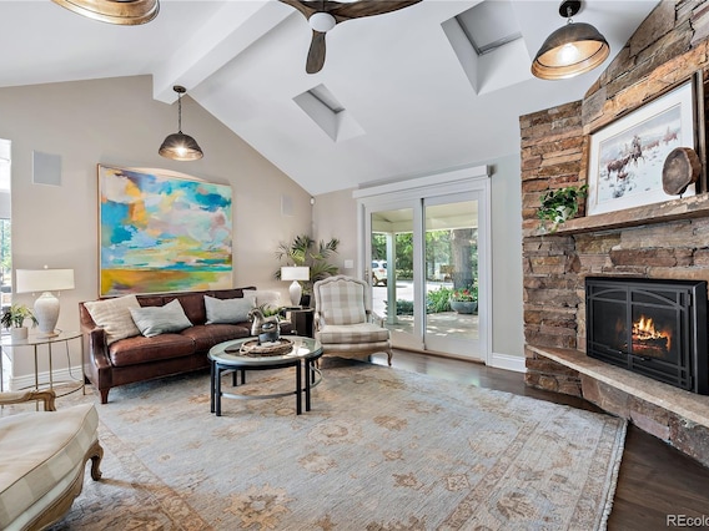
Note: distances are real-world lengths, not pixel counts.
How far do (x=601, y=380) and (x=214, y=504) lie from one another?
9.02ft

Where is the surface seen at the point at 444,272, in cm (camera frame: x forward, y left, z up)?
(489, -122, -9)

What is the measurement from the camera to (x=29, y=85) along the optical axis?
3.61 metres

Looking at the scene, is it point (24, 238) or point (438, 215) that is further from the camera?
point (438, 215)

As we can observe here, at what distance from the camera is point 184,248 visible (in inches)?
187

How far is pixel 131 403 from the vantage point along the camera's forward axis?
3.14m

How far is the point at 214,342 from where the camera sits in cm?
383

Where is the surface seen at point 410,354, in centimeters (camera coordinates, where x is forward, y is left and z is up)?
(491, -75, -121)

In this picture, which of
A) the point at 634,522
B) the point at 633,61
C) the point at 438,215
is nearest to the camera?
the point at 634,522

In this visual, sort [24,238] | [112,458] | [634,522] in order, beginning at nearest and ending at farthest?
[634,522] → [112,458] → [24,238]

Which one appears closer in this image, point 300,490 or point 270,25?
point 300,490

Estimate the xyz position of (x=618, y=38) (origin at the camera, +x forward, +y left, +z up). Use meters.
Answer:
(2.75, -1.98, 1.71)

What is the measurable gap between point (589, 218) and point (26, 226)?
203 inches

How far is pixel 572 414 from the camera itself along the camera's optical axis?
113 inches

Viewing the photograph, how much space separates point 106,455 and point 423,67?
13.1ft

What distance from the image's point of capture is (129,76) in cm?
427

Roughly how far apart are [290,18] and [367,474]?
366 centimetres

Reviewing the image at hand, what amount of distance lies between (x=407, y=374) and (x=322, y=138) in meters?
3.23

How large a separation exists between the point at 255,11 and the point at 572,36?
2307 mm

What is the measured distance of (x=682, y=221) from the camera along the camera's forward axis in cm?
232

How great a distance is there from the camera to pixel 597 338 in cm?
299

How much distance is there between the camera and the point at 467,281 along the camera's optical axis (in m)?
4.67

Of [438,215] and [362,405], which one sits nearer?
[362,405]
